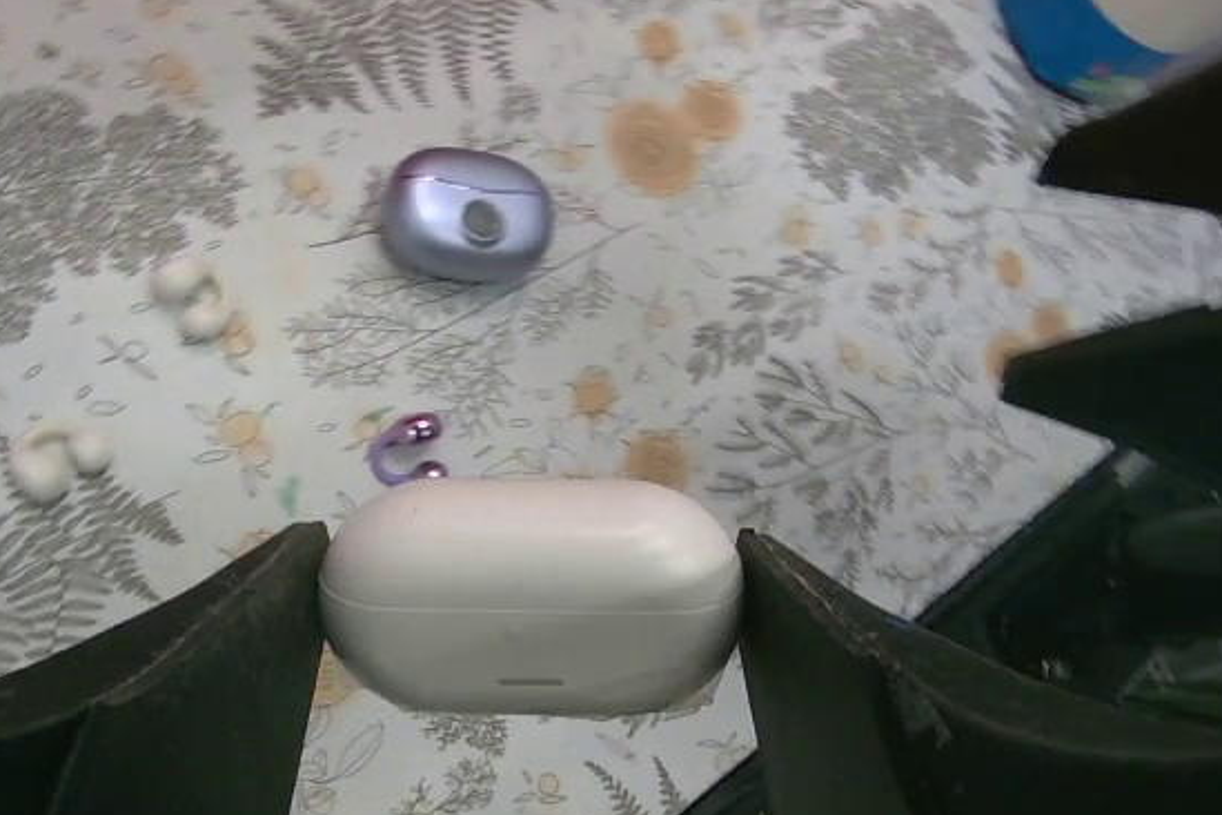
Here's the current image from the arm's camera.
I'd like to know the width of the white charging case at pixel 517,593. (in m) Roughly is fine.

approximately 0.04 meters

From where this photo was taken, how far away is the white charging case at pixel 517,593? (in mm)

approximately 127 millimeters

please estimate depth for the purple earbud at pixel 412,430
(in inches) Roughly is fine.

approximately 12 inches

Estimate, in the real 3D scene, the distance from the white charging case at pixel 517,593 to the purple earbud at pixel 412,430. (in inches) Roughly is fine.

approximately 7 inches

